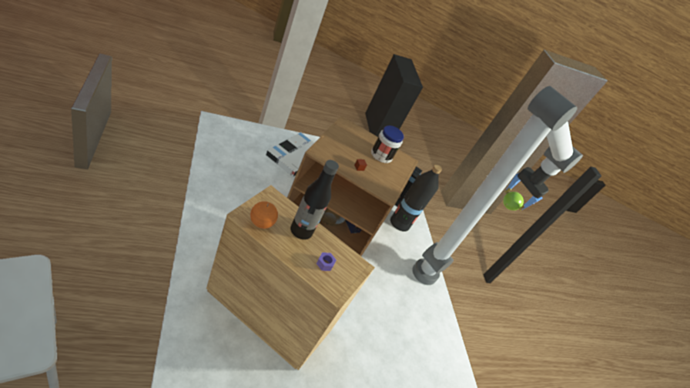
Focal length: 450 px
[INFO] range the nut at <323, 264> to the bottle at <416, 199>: 0.68 metres
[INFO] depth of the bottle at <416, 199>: 1.65 metres
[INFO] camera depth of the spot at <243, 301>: 1.22 metres
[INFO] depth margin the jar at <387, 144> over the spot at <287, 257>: 0.39 metres
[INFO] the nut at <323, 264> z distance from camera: 1.06 metres
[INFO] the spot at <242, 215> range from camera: 1.10 metres
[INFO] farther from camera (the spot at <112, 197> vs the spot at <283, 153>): The spot at <112, 197>
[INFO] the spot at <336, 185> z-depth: 1.57 metres
